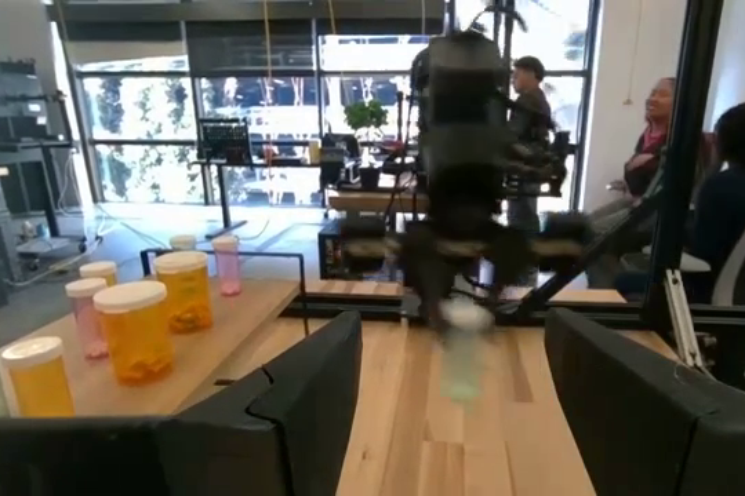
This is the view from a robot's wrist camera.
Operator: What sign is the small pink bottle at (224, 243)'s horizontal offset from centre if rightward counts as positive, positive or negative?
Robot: negative
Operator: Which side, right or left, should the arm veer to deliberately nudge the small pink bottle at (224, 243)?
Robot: left
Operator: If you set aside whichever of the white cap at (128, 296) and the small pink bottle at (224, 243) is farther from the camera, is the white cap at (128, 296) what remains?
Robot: yes
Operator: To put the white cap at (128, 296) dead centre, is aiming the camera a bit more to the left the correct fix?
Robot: yes
